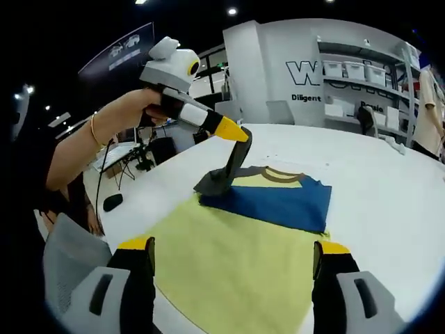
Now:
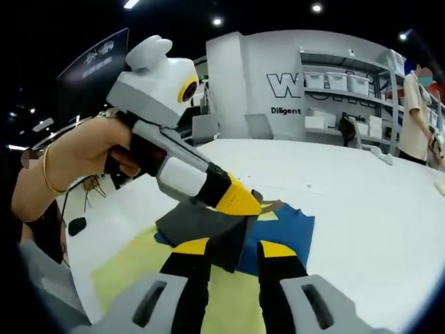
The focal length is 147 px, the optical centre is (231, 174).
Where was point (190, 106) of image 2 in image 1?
[211, 92]
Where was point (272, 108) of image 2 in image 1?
[293, 95]
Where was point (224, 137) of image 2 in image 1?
[247, 122]
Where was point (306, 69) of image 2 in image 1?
[324, 58]
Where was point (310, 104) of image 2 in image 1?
[329, 92]
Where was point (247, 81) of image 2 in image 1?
[267, 68]
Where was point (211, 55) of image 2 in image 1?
[229, 43]
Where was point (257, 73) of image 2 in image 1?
[276, 61]
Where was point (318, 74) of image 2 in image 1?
[336, 63]
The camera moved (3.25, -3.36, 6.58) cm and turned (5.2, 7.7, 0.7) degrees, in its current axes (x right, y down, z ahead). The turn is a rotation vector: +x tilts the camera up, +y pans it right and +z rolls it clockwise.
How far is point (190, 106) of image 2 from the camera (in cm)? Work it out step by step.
Same point in image 1: (211, 92)
Lens distortion: too large to triangulate
Depth by eye ≈ 340.9 cm
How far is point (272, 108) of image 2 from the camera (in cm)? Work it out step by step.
Same point in image 1: (293, 95)
Lens distortion: too large to triangulate
Depth by eye ≈ 232.7 cm
